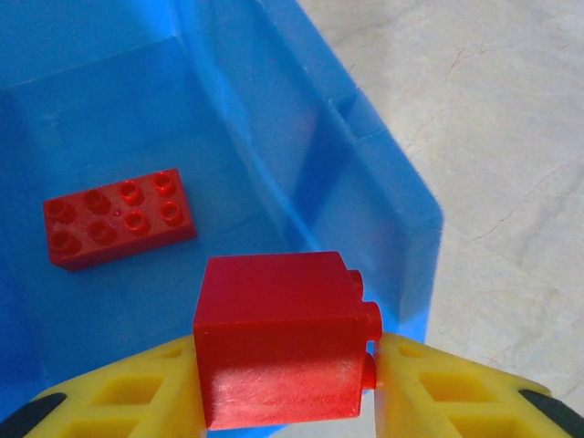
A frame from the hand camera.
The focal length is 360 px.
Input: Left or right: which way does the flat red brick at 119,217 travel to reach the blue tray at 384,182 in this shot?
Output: right
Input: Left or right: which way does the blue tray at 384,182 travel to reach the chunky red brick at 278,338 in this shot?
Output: left
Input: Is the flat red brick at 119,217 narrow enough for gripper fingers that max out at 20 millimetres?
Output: no
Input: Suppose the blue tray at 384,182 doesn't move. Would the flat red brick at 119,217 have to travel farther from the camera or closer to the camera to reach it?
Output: closer
